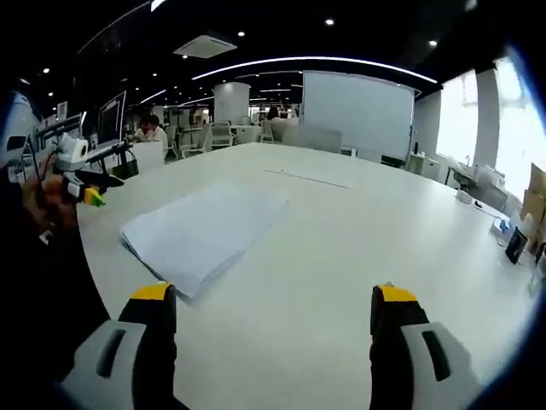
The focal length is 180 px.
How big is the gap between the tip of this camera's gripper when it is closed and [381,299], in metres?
0.07

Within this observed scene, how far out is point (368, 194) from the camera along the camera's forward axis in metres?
0.47

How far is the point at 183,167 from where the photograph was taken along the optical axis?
635mm

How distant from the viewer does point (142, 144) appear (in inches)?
64.94

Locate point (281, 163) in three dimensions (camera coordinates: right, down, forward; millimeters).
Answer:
(34, -176, 705)

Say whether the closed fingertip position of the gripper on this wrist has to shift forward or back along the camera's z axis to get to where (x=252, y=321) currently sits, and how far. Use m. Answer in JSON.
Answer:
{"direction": "forward", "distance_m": 0.026}

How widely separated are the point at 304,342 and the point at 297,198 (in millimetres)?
320

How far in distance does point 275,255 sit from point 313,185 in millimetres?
306

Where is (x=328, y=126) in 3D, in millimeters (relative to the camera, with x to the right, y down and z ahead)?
(413, -611, 1220)

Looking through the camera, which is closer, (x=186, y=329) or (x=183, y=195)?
(x=186, y=329)

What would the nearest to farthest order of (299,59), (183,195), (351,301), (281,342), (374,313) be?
(374,313) < (281,342) < (351,301) < (183,195) < (299,59)

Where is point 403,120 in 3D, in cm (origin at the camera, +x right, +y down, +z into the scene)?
(98.8, -65.7, 97.4)

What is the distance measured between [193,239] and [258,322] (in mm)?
165

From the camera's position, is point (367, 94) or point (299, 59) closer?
point (367, 94)

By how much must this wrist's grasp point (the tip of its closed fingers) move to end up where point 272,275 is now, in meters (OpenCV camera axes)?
(-0.012, 0.029, 0.085)

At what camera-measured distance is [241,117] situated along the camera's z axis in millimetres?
5407

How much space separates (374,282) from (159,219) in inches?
14.48

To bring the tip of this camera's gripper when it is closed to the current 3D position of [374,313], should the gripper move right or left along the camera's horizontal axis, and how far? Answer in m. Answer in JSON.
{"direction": "right", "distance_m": 0.045}

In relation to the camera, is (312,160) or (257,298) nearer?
(257,298)

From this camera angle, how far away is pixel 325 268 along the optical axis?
224mm

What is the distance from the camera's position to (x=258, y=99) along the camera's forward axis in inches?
206.05

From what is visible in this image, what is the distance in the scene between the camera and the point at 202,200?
0.38 metres

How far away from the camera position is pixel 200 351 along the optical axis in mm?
116

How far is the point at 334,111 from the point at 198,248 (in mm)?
1320

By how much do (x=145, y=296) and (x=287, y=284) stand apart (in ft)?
0.53

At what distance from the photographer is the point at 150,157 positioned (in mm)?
1793

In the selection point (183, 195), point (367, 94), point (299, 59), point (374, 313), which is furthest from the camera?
point (299, 59)
